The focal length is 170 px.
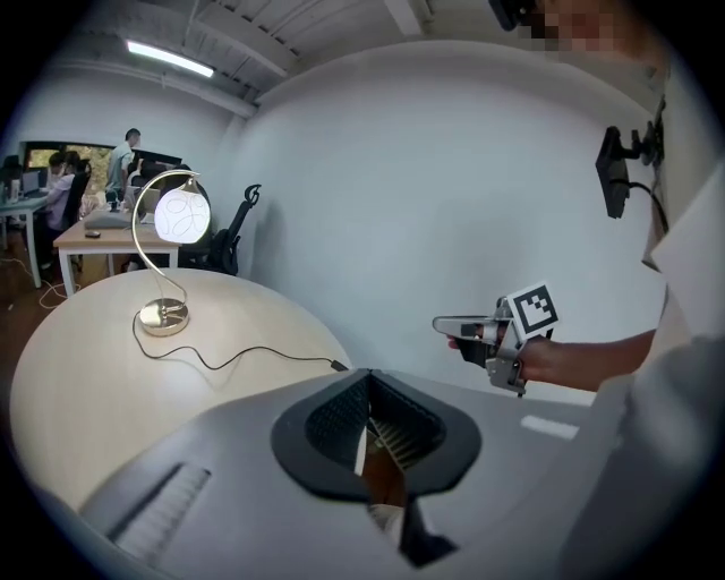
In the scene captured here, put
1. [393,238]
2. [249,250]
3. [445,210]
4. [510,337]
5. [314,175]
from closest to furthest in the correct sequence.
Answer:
[510,337] → [445,210] → [393,238] → [314,175] → [249,250]

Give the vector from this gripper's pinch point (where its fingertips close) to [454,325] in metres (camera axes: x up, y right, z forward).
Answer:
(-0.012, 0.138, 0.148)

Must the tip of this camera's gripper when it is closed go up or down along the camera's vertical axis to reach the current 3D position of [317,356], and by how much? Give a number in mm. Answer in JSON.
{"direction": "down", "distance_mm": 167}

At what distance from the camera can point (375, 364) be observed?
912 mm

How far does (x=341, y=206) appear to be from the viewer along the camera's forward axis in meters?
0.970

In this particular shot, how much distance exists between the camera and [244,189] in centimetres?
160.8

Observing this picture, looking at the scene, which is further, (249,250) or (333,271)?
(249,250)

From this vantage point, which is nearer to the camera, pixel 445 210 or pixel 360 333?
pixel 445 210

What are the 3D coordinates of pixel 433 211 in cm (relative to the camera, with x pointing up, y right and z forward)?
(34.7, 31.6, 72.7)

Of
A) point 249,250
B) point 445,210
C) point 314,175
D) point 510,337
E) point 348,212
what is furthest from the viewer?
point 249,250

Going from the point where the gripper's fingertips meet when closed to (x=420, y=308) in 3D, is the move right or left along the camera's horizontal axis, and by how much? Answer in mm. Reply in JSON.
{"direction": "right", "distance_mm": 254}

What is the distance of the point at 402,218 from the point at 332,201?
0.483 m

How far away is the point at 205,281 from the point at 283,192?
40.65 inches

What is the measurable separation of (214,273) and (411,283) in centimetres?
91.0

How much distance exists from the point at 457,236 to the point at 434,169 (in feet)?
1.166

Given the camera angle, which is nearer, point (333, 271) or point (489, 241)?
point (489, 241)

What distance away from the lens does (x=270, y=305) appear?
0.627 m

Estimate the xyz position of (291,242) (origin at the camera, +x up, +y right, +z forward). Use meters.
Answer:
(0.320, -0.546, 1.195)

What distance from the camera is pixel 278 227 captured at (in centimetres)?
127.4

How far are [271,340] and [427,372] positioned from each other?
717 mm

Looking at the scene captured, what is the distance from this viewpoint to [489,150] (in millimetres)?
567

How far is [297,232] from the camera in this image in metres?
1.162

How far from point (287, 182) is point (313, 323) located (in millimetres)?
1230

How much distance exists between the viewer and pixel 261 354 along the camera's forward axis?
410mm

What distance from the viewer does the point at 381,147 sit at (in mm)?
824

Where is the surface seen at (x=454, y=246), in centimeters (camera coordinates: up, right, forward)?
(17.4, 39.4, 69.3)

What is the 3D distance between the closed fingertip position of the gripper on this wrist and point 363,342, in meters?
0.879
